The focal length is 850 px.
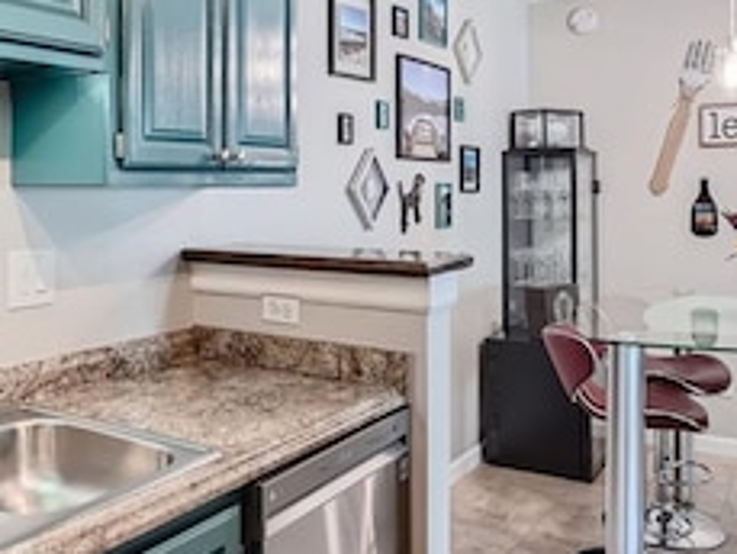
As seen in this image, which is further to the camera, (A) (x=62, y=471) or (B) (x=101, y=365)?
(B) (x=101, y=365)

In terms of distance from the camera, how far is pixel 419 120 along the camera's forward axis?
3796 mm

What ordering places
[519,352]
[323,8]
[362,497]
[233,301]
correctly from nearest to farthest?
[362,497]
[233,301]
[323,8]
[519,352]

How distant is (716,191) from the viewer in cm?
471

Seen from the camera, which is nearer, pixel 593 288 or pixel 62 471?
pixel 62 471

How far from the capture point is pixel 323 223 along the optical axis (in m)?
3.14

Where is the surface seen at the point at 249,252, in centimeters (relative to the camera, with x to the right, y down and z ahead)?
(-34, -7, 234)

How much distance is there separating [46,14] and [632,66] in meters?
3.89

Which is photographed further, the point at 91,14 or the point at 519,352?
the point at 519,352

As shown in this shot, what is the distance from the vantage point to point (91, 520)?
49.6 inches

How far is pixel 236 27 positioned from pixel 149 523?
1269mm

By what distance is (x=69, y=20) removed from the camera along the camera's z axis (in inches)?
63.3

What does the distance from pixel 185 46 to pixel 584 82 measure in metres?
3.45

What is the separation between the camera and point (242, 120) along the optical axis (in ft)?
7.06

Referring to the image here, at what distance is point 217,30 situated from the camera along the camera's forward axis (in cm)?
203

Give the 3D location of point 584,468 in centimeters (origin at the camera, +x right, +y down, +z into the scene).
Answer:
(95, 86, 419)

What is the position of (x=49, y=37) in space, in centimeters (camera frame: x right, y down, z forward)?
(-63, -47, 156)

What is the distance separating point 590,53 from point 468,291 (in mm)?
1648

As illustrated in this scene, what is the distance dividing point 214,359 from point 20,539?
1.20 m

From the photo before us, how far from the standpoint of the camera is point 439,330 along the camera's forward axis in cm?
214

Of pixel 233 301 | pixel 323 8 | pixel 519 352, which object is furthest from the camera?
pixel 519 352

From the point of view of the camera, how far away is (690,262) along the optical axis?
15.7 ft

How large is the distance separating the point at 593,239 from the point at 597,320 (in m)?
1.76
